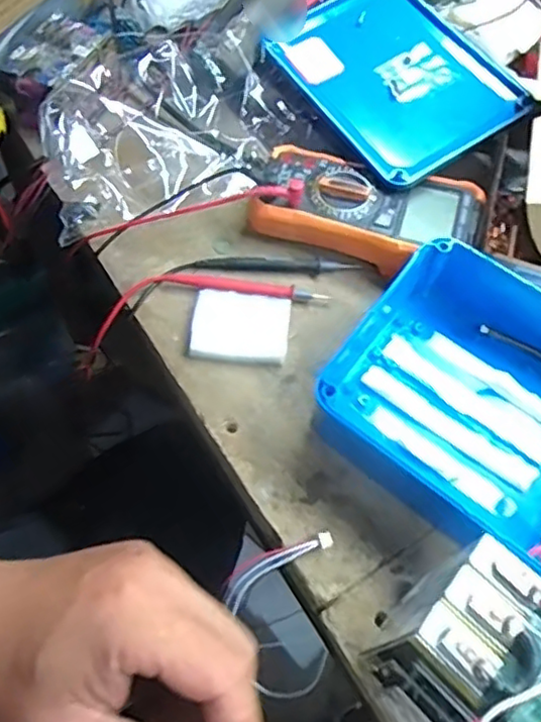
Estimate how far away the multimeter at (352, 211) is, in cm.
52.7
